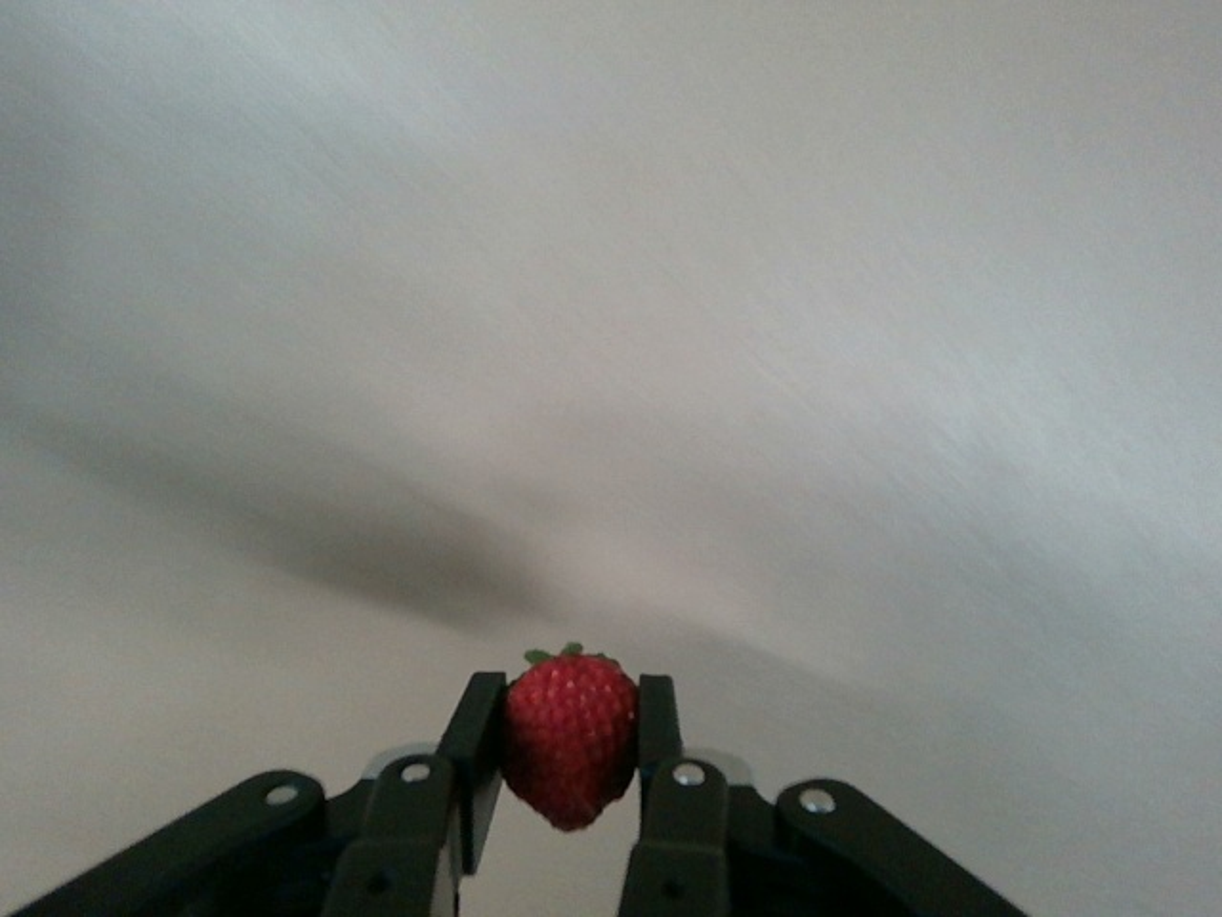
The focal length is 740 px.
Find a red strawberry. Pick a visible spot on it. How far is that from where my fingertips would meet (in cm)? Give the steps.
Where the fingertips would meet: pixel (570, 746), depth ~ 16.4 cm
Red strawberry: pixel (569, 711), depth ~ 13.6 cm
Forward = object depth - fingertip depth = 13.6 - 16.4 = -2.8 cm
Right of the fingertips ~ 0.2 cm
Down from the fingertips ~ -1.7 cm
Total distance = sqrt(forward**2 + right**2 + down**2) = sqrt((-2.8)**2 + 0.2**2 + (-1.7)**2) = 3.3 cm
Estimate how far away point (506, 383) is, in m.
0.20
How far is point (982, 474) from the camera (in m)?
0.21
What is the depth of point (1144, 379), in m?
0.20
